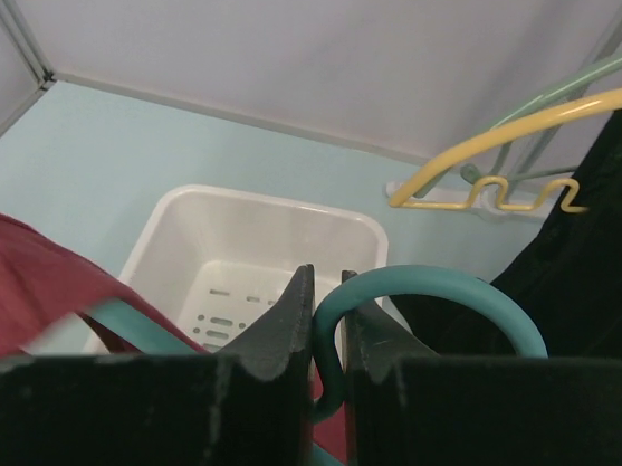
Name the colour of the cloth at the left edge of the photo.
Dark red
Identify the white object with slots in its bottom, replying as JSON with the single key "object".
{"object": "basket"}
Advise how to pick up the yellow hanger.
Grip it firmly by its curved bar and lift it gently so it doesn't snag on the things beside it.
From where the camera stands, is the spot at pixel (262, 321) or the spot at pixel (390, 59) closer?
the spot at pixel (262, 321)
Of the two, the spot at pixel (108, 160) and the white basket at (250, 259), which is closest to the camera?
the white basket at (250, 259)
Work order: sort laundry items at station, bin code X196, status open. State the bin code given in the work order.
The bin code is X196.
